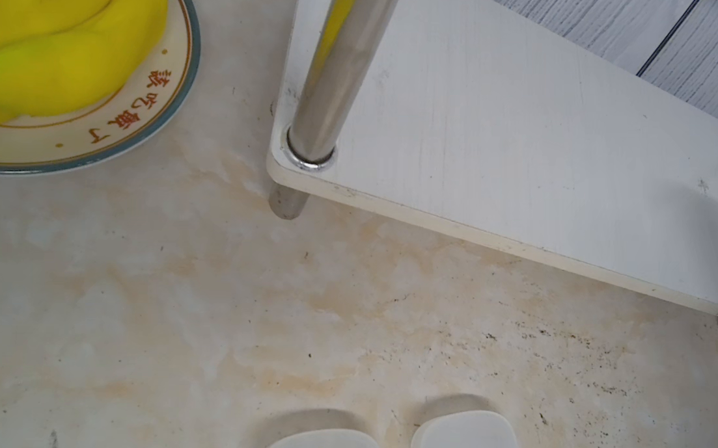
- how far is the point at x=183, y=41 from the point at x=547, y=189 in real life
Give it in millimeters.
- About 257 mm apart.
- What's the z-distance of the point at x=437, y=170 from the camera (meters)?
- The depth is 0.274 m.
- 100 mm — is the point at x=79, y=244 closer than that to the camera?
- No.
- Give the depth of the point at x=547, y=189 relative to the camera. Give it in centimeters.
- I'd estimate 30.5 cm.
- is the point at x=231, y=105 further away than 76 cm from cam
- No.
